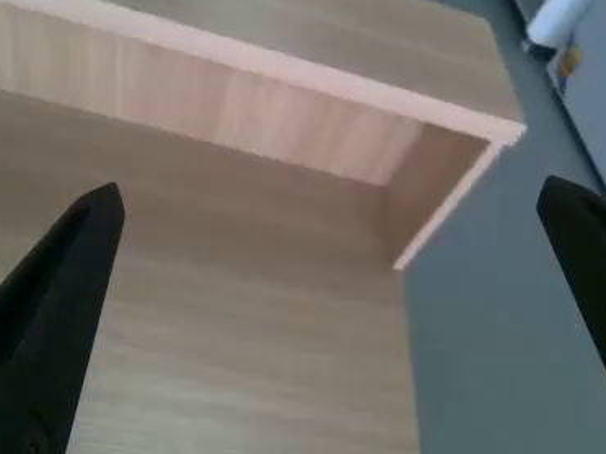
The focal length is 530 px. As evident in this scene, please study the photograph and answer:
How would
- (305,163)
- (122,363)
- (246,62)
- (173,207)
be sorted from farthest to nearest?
(305,163) → (173,207) → (122,363) → (246,62)

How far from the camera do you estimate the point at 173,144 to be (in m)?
0.725

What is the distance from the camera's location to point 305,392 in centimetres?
57.3

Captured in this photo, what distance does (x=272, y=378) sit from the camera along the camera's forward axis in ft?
1.870

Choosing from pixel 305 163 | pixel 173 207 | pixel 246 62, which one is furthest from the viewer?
pixel 305 163

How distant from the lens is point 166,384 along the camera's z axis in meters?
0.525

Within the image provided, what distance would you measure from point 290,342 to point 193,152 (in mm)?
300

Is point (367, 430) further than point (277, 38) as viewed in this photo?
Yes

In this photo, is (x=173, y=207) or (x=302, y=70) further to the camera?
(x=173, y=207)

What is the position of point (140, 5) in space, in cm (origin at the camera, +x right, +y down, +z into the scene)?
(-13.1, -18.0, 42.3)

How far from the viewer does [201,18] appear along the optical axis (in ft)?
1.450

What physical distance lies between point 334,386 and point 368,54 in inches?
13.89

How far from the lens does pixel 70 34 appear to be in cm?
61.1

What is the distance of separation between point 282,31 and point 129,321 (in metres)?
0.329

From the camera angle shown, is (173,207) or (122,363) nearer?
(122,363)

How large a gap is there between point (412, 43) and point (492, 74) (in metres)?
0.090

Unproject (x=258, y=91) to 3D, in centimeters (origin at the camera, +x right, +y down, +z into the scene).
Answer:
(-5.6, -17.0, 66.2)

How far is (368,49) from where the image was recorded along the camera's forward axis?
0.512m

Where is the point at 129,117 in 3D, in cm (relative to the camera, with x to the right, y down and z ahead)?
(-23.3, -14.7, 70.5)

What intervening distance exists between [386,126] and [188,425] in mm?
434

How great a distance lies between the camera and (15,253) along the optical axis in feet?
1.799

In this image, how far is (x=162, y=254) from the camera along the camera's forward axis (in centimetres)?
61.4

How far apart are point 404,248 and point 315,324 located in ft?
0.527
